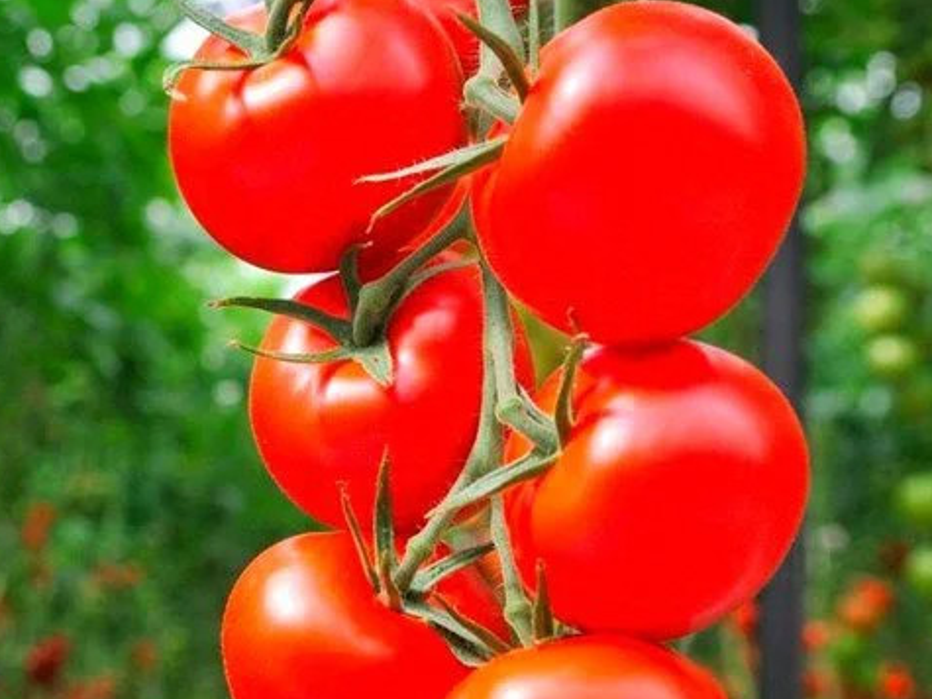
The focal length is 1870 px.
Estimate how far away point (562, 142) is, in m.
0.36
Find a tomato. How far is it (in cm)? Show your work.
Position in the image: (644, 175)
Edges: (558, 324), (730, 22)
Size in pixels = sqrt((730 - 558)^2 + (324 - 22)^2) = 348 px
True size: about 6.8 cm
Depth = focal length * true size / size in pixels = 1870 * 6.8 / 348 = 36.5 cm
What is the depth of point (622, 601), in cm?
37.1
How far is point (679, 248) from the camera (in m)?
0.36
